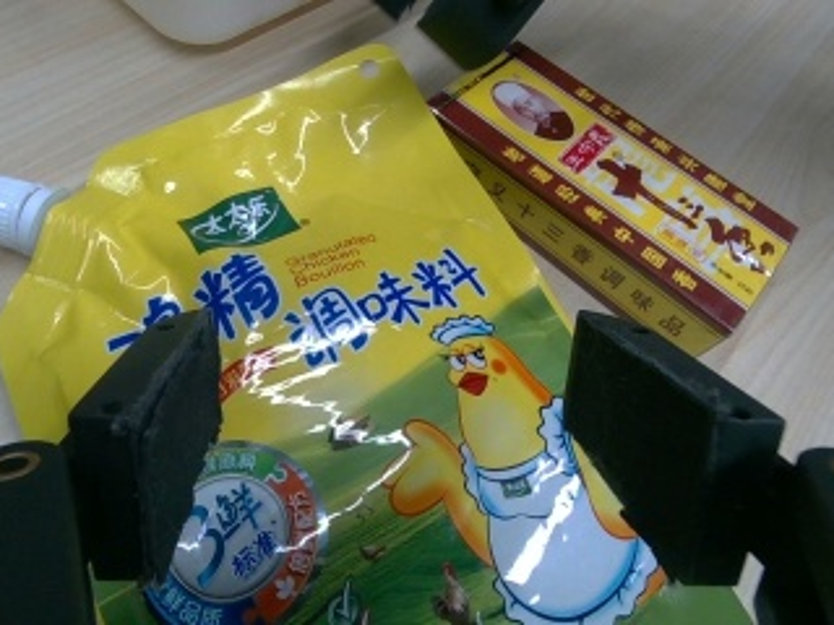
To get the yellow-and-maroon box at (655, 233) to the yellow bouillon pouch, which way does it have to go in the frame: down or up? Answer in JSON.
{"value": "down"}
Moving the yellow-and-maroon box at (655, 233) horizontally to reach the yellow bouillon pouch: right or left? Answer in JSON.
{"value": "left"}
